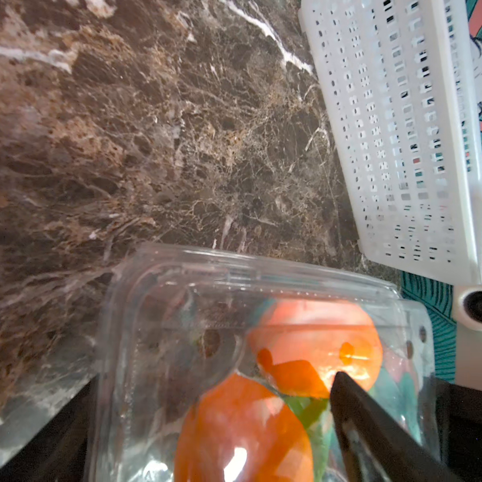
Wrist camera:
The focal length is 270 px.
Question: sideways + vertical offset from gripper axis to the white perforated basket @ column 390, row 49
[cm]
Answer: It's 13.3cm right and 11.3cm up in the gripper's frame.

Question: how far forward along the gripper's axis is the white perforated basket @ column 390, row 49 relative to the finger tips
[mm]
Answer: I'd say 184mm.

